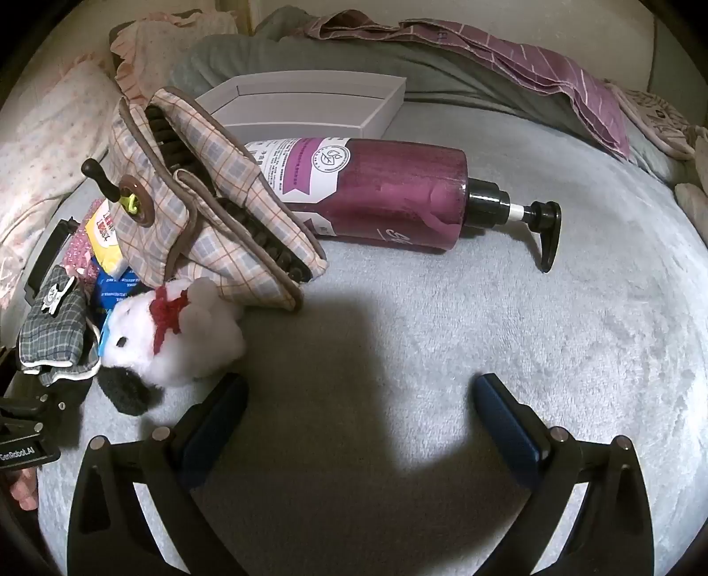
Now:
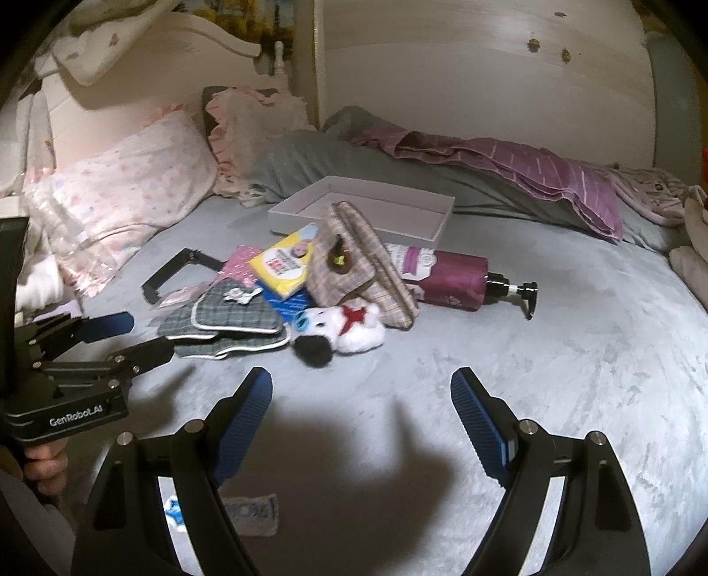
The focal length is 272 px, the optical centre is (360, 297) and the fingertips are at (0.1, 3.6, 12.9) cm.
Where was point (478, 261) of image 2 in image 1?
[445, 155]
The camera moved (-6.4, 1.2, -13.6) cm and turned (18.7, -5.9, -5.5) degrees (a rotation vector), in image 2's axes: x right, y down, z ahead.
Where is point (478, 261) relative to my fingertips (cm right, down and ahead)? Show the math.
Same point in image 1: (445, 155)
Lens distortion: too large to triangulate
Depth by eye ≈ 25.2 cm
Right of the camera ≈ 11.8 cm
Down from the camera ≈ -3.5 cm
From the fingertips = (right, down, depth) - fingertips = (11.8, -3.5, 25.2) - (0.1, 3.6, 12.9) = (11.7, -7.1, 12.3) cm
If I closed now, would that point be between the fingertips? no
